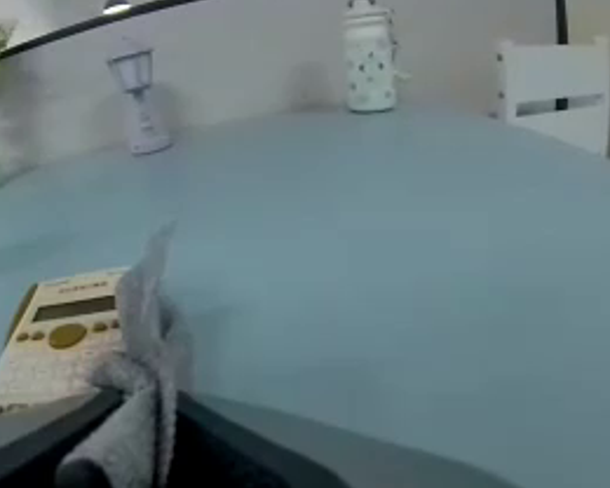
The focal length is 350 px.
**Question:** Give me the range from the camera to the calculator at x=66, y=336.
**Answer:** 5.9 inches.

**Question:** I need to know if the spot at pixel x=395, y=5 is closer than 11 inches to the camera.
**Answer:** No.

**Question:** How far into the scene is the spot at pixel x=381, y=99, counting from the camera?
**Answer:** 23.7 inches.

